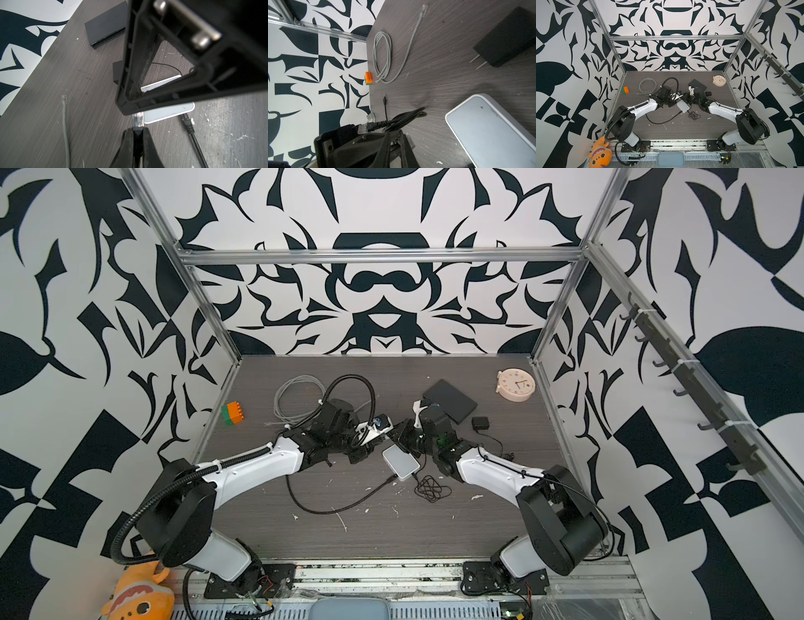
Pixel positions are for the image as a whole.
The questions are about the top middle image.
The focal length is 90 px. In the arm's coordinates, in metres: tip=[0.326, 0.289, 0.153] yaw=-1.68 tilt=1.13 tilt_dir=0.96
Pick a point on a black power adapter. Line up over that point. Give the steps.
Black power adapter: at (507, 37)
Where the gripper would land: (458, 118)
Offset right in the image ~ 0.051 m
Offset up in the image ~ 0.098 m
Image right, in the arm's axes = (cos(yaw), sin(yaw)) = (cos(-1.68), sin(-1.68)) = (-0.109, -0.994)
Image up, in the arm's axes = (-sin(yaw), cos(yaw)) = (0.994, -0.109)
Move = offset right * image right + offset up * image up = 0.051 * (-0.109, -0.994) + 0.098 * (0.994, -0.109) = (0.092, -0.061) m
New position = tip + move = (0.326, 0.289) + (0.092, -0.061) = (0.418, 0.228) m
Length of the move = sqrt(0.092**2 + (-0.061)**2) = 0.110 m
Lined up before the move (within 0.02 m)? 0.110 >= 0.02, so no
